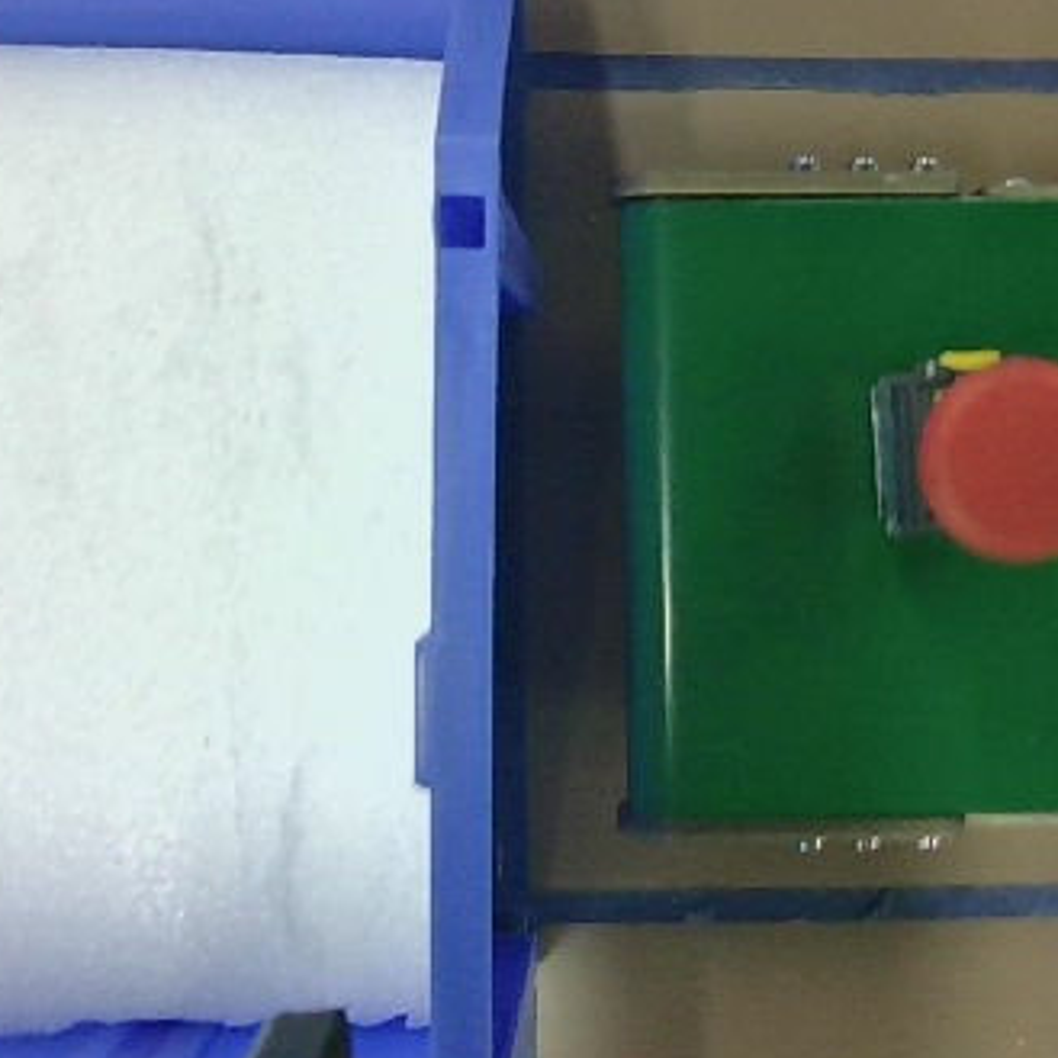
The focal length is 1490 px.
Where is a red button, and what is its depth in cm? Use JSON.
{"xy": [1017, 464], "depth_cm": 30.8}
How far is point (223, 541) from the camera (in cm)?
38.2
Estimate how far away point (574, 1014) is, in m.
0.42
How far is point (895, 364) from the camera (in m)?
0.35
